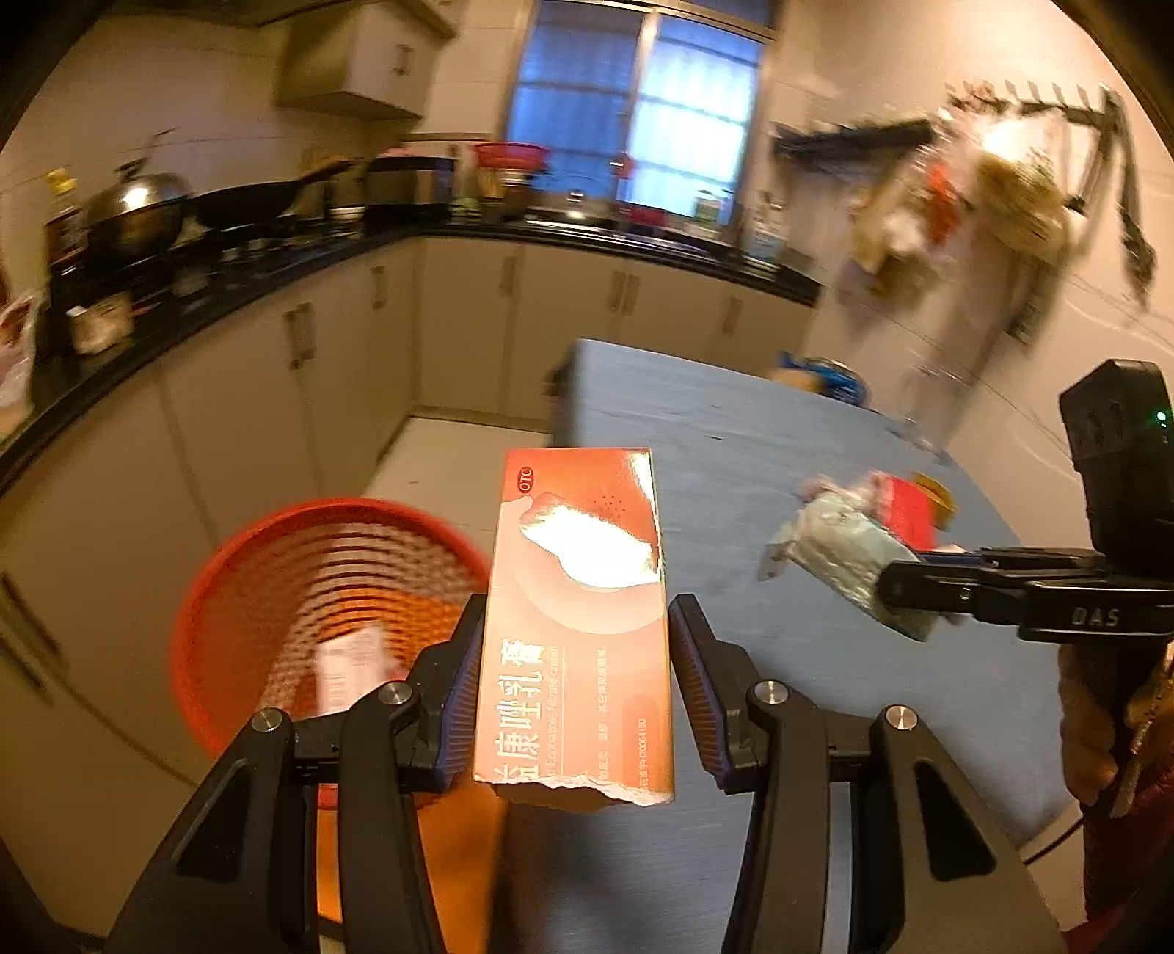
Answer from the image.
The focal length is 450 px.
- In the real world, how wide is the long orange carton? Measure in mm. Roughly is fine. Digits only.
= 45
